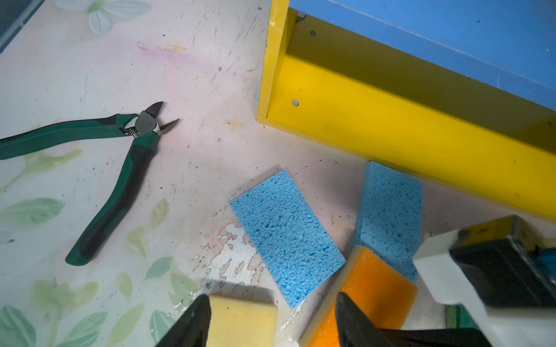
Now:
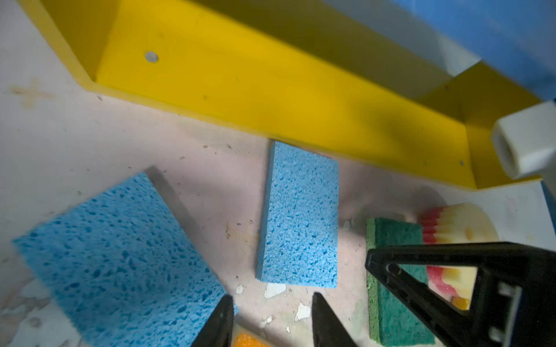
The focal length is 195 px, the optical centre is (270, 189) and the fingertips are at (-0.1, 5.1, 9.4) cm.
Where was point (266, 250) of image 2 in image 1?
[361, 237]
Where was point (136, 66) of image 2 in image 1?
[287, 108]
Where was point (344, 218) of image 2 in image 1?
[425, 229]
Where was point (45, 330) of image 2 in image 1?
[236, 253]
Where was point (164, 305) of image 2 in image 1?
[301, 249]
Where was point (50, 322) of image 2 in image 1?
[237, 248]
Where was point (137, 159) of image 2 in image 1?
[280, 163]
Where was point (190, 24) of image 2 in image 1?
[318, 81]
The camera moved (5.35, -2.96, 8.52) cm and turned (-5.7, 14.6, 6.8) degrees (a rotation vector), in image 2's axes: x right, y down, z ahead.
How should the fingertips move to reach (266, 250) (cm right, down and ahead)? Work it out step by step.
Match in image 1: (361, 237)
Lens distortion: small
With the camera's turn undone = (361, 237) rotated by (5.7, -14.6, -6.8) degrees = (308, 207)
Shift in y = 207 - 250 = -43 px
Pixels from centre = 207 - 189 = 18 px
Depth = (focal length × move down - pixels from centre × move ahead) / shift = (195 × (-2.96) - 18 × 8.52) / (-43) = (-577.2 - 153.36) / (-43) = -730.56 / (-43) = 17.0 cm
Right of the camera ≈ -0.4 cm
Down from the camera ≈ 5.0 cm
From the fingertips = (right, down, depth) - fingertips = (-0.4, 5.0, 17.0) - (-0.1, 5.1, 9.4) = (-0.3, -0.1, 7.6) cm
Is that point where the fingertips would close? no
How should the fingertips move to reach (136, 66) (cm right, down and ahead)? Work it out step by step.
Match in image 1: (287, 108)
Lens distortion: small
With the camera's turn undone = (287, 108) rotated by (5.7, -14.6, -6.8) degrees = (225, 84)
Shift in x = 225 - 136 = 89 px
Pixels from centre = 225 - 270 = -45 px
Depth = (focal length × move right - pixels from centre × move ahead) / shift = (195 × 5.35 - (-45) × 8.52) / 89 = (1043.25 - (-383.4)) / 89 = 1426.65 / 89 = 16.0 cm
Right of the camera ≈ -11.0 cm
Down from the camera ≈ -9.5 cm
From the fingertips = (right, down, depth) - fingertips = (-11.0, -9.5, 16.0) - (-0.1, 5.1, 9.4) = (-10.9, -14.6, 6.6) cm
Is that point where the fingertips would close? no
